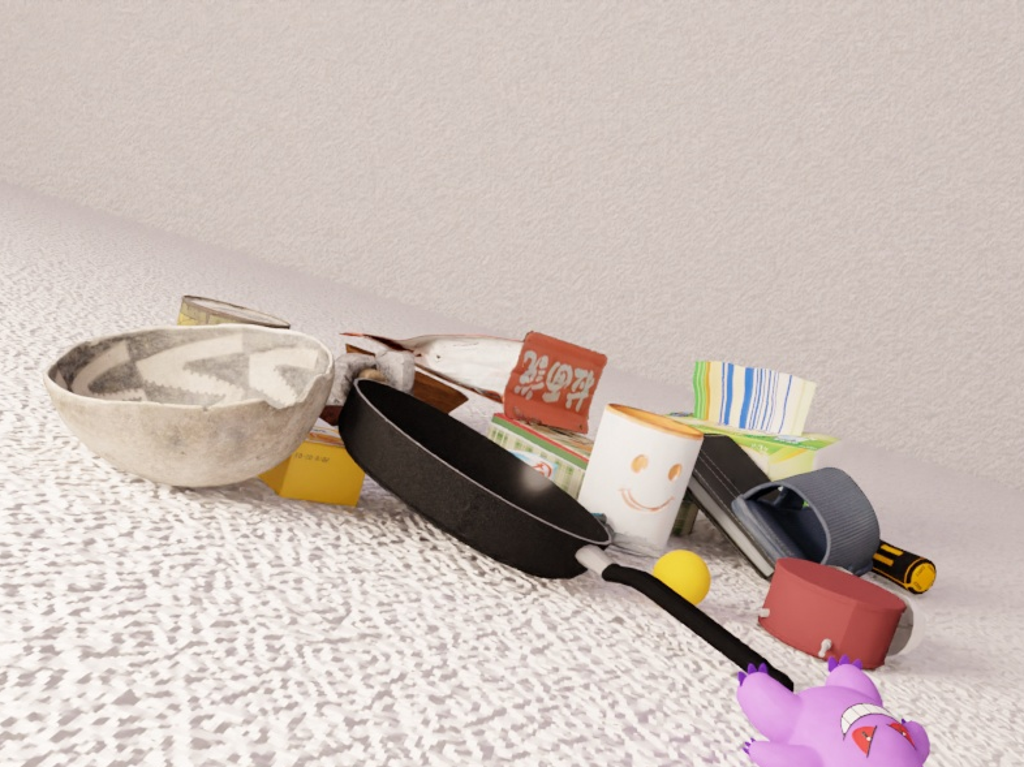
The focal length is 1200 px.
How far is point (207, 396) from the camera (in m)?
0.72
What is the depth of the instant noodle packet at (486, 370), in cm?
118.0
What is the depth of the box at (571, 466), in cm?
112.3
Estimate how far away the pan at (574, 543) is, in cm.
77.6
